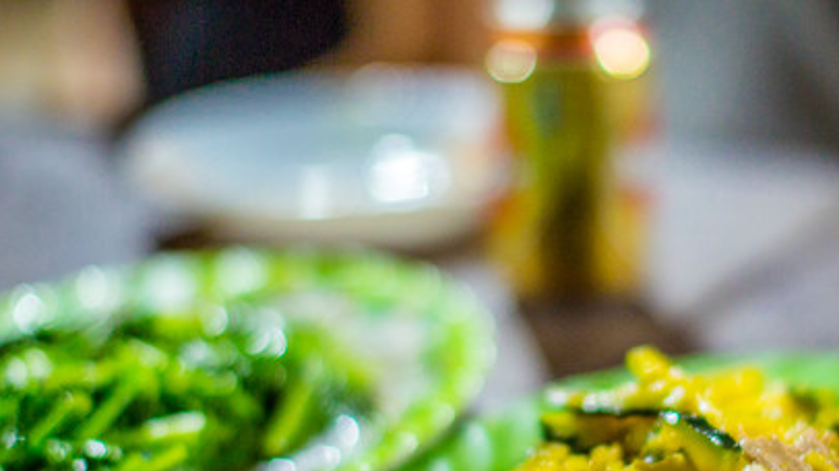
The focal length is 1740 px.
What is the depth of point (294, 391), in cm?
64.5
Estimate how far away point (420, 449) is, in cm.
57.2
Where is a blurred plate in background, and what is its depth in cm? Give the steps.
Pixel: (327, 158)
Edge pixels: (125, 162), (496, 153)
Apparent size = √((496 - 125)² + (162 - 153)²) = 371 px
Real size ≈ 20.2 cm
Distance from the camera = focal length × real size / apparent size = 1740 × 20.2 / 371 = 94.7 cm
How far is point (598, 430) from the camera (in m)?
0.52
